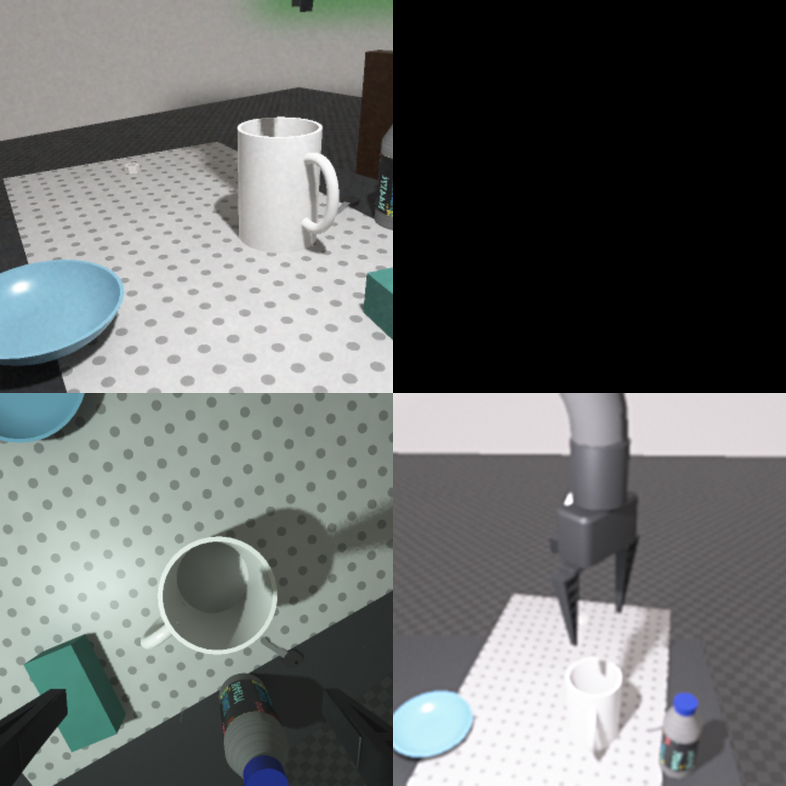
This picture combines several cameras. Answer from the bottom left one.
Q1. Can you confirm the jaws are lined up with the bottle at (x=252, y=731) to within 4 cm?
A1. No

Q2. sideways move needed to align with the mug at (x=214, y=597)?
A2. 1.0 cm to the right or so.

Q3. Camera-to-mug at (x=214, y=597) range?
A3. I'd estimate 30.9 cm.

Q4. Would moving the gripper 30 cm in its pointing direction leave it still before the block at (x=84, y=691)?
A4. No

